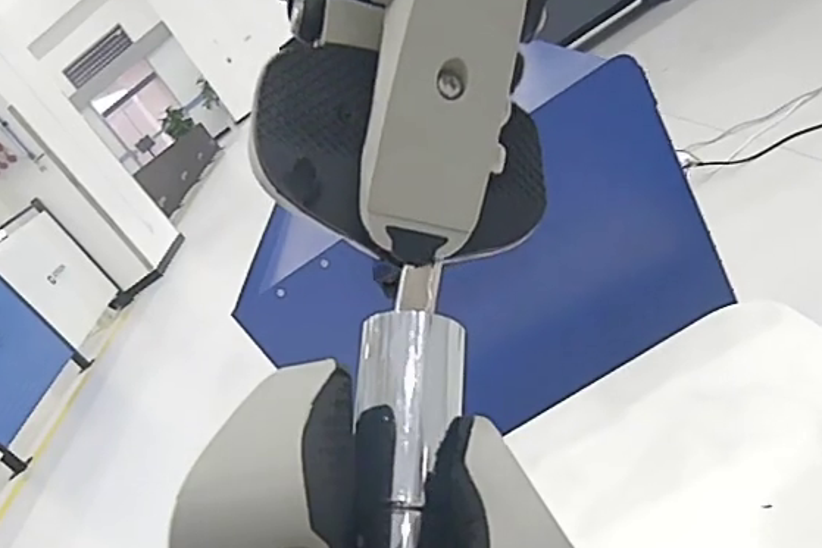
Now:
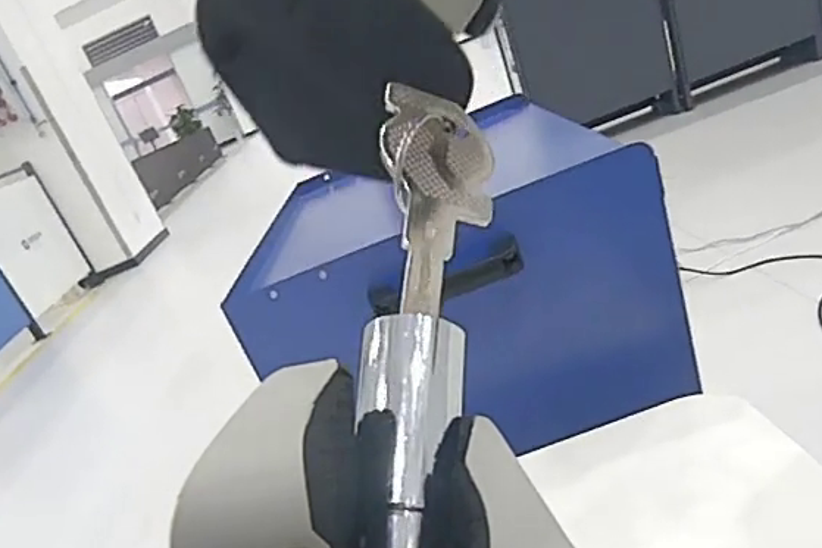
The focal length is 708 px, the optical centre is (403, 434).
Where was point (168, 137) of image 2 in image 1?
[163, 141]
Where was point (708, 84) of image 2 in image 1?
out of view
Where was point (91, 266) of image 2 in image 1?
[118, 286]
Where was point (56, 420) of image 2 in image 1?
[116, 443]
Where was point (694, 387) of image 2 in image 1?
[727, 296]
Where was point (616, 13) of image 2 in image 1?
out of view
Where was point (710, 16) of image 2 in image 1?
out of view
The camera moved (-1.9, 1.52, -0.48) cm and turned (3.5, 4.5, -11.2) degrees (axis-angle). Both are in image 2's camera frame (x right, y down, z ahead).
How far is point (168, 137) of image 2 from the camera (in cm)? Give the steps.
In image 1: (163, 141)
Lens distortion: small
Corrected for the turn = (163, 141) rotated by (-3.5, -4.5, 11.2) degrees = (165, 137)
Shift in x = 165 − 168 = -3 px, too small to triangulate
Depth ≈ 706.7 cm
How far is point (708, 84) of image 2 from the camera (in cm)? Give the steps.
In image 1: out of view, so can't triangulate
Depth ≈ 392.5 cm
